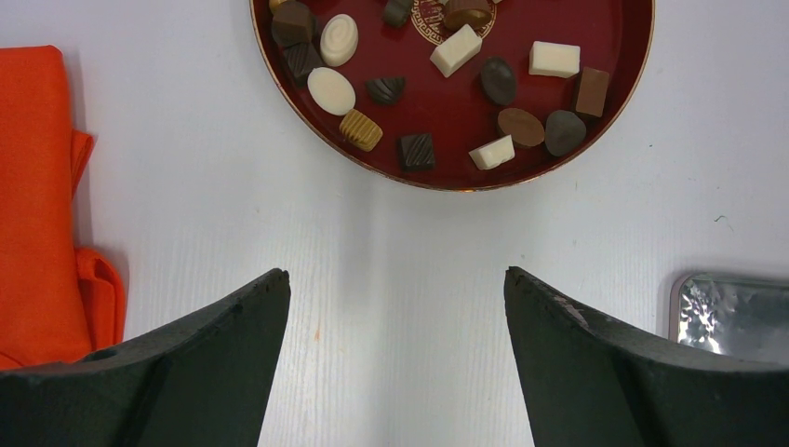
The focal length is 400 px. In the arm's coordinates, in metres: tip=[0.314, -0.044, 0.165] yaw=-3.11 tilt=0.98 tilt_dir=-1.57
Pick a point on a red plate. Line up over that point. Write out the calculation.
Red plate: pixel (445, 107)
Going straight down, the gripper lands at: (388, 270)
Error right in the image ≈ 0.044 m
Error up in the image ≈ 0.125 m
Image right, in the arm's axes = (cos(yaw), sin(yaw)) = (cos(-3.11), sin(-3.11)) = (-1.000, -0.032)
Image up, in the arm's axes = (-sin(yaw), cos(yaw)) = (0.032, -1.000)
Move = error right · image right + error up · image up = 0.044 · (-1.000, -0.032) + 0.125 · (0.032, -1.000) = (-0.040, -0.126) m
New position = tip + move = (0.314, -0.044) + (-0.040, -0.126) = (0.274, -0.170) m
Length of the move = √((-0.040)² + (-0.126)²) = 0.132 m
Lined up before moving (within 0.02 m)? 0.132 ≥ 0.02, so no
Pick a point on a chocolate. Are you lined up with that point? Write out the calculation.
Chocolate: pixel (497, 74)
Going straight down, the gripper lands at: (388, 270)
Error right in the image ≈ 0.082 m
Error up in the image ≈ 0.144 m
Image right, in the arm's axes = (cos(yaw), sin(yaw)) = (cos(-3.11), sin(-3.11)) = (-1.000, -0.032)
Image up, in the arm's axes = (-sin(yaw), cos(yaw)) = (0.032, -1.000)
Move = error right · image right + error up · image up = 0.082 · (-1.000, -0.032) + 0.144 · (0.032, -1.000) = (-0.077, -0.147) m
New position = tip + move = (0.314, -0.044) + (-0.077, -0.147) = (0.237, -0.191) m
Length of the move = √((-0.077)² + (-0.147)²) = 0.166 m
Lined up (within 0.02 m)? 0.166 ≥ 0.02, so no
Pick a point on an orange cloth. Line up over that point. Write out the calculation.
Orange cloth: pixel (61, 288)
Going straight down, the gripper lands at: (388, 270)
Error right in the image ≈ -0.220 m
Error up in the image ≈ -0.010 m
Image right, in the arm's axes = (cos(yaw), sin(yaw)) = (cos(-3.11), sin(-3.11)) = (-1.000, -0.032)
Image up, in the arm's axes = (-sin(yaw), cos(yaw)) = (0.032, -1.000)
Move = error right · image right + error up · image up = -0.220 · (-1.000, -0.032) + (-0.010) · (0.032, -1.000) = (0.220, 0.017) m
New position = tip + move = (0.314, -0.044) + (0.220, 0.017) = (0.534, -0.027) m
Length of the move = √(0.220² + 0.017²) = 0.221 m
Lined up before moving (within 0.02 m)? 0.221 ≥ 0.02, so no
